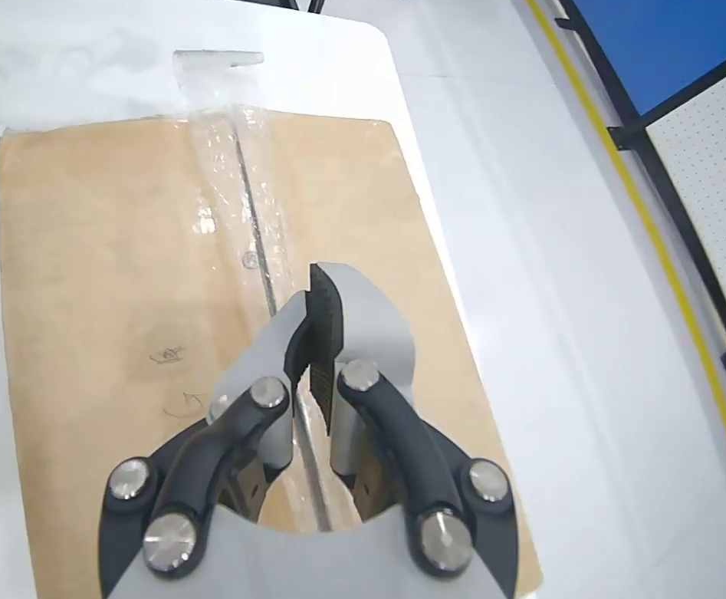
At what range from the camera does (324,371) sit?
4.04 inches

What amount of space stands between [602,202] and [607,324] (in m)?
0.550

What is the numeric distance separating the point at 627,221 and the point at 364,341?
1964 millimetres

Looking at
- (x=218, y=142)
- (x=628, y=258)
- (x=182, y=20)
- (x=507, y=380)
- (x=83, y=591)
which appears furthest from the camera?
(x=628, y=258)

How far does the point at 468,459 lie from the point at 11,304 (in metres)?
0.193

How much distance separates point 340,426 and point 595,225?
5.827 ft

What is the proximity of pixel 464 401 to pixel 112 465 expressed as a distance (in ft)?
0.582

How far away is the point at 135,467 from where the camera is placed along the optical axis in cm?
6.7

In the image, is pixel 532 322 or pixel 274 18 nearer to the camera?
pixel 274 18

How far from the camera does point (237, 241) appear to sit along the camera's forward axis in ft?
0.623

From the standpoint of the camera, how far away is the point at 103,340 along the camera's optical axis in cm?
15.6

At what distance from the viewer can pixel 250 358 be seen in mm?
93

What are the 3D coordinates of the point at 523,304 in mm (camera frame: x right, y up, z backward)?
(520, -29, -1275)

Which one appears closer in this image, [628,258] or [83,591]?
[83,591]

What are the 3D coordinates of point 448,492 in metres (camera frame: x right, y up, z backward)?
(0.014, -0.033, -0.067)

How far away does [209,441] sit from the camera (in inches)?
2.78

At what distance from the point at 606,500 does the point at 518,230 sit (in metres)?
0.896

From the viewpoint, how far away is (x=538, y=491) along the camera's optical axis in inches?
44.39

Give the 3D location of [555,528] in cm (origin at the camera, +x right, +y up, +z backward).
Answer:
(54.2, -65.6, -112.4)

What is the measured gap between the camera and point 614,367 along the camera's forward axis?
4.573 feet

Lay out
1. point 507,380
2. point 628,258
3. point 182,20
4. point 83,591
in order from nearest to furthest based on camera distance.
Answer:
point 83,591 → point 182,20 → point 507,380 → point 628,258

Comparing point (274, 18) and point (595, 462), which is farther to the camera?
point (595, 462)

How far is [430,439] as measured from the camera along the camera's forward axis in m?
0.075
